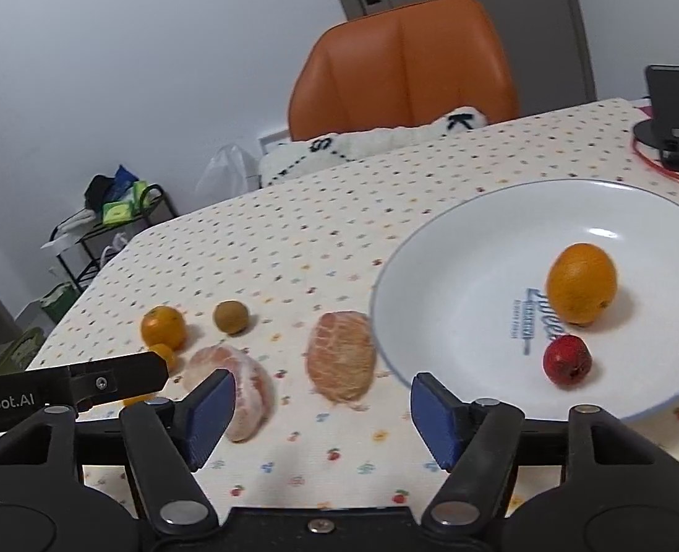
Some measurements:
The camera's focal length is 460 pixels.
Which of the spot at (667, 14) and the spot at (82, 149) is at the front, depth-wise?

The spot at (667, 14)

What's the camera's distance to the spot at (583, 431)? A rough figure will do.

77 mm

I want to know how far the spot at (479, 317) is from the spot at (583, 431). A rough figure will do.

194 mm

